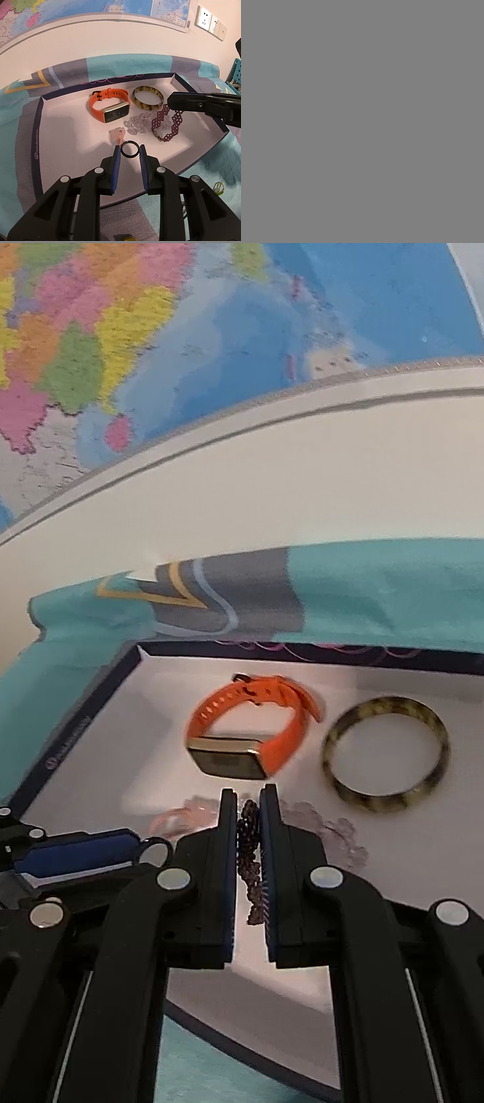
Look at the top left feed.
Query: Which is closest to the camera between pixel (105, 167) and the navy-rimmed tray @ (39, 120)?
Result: pixel (105, 167)
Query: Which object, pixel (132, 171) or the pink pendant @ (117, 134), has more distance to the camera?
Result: pink pendant @ (117, 134)
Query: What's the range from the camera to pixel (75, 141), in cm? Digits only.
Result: 14.9
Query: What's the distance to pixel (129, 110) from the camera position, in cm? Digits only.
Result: 19.0
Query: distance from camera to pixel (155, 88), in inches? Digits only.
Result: 9.2
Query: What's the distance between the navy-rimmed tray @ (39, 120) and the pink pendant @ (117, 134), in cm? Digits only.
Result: 12.5
